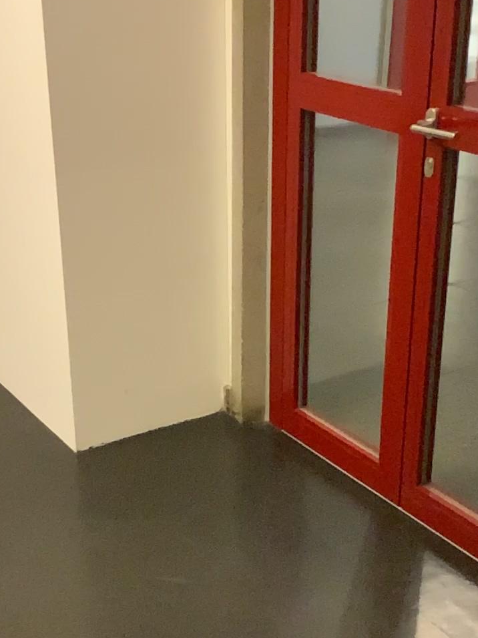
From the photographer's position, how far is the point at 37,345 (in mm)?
3323

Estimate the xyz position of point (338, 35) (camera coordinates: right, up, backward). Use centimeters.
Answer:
(30, 87, -329)

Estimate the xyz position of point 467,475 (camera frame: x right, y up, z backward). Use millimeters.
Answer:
(658, -451, -3017)

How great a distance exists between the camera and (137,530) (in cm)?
279

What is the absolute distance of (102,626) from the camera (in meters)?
2.40

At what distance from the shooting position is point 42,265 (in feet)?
10.3

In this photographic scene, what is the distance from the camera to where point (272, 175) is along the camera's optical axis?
3.00 metres

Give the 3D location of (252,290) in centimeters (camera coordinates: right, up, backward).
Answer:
(4, 9, -324)

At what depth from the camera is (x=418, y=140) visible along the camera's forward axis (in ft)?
8.10

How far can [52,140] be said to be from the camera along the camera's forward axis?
2.80m

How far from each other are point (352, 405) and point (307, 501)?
0.73 meters

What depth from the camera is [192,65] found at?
3.01 m

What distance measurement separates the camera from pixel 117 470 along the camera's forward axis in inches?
122

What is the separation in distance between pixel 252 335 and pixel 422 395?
73cm
